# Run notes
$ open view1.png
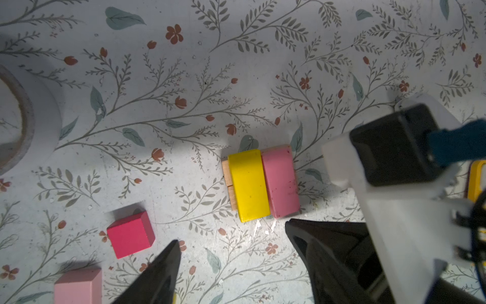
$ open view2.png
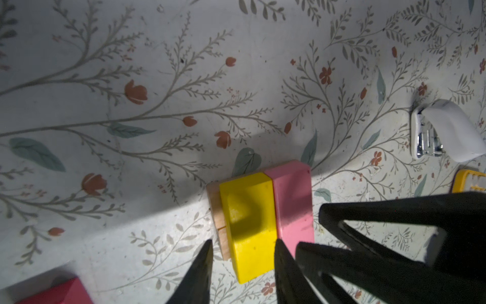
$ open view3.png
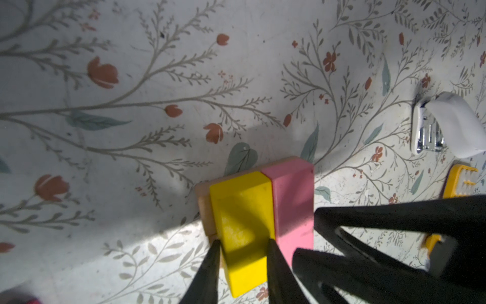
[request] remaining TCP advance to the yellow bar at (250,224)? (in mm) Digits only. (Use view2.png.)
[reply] 13
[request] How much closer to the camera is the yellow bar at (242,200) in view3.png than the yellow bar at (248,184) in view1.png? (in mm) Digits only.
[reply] 76
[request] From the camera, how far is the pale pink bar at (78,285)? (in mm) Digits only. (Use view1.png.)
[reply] 152
